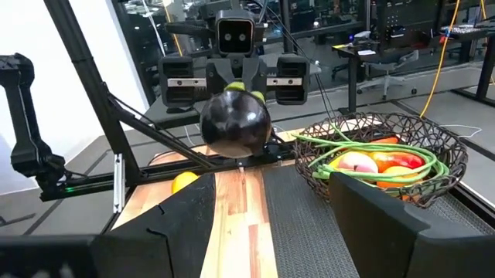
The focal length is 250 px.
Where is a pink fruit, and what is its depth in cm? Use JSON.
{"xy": [356, 162], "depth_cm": 49.8}
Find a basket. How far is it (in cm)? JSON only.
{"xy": [365, 127], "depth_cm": 69.3}
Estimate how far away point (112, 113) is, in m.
0.627
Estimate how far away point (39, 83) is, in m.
2.549
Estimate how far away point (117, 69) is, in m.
3.317
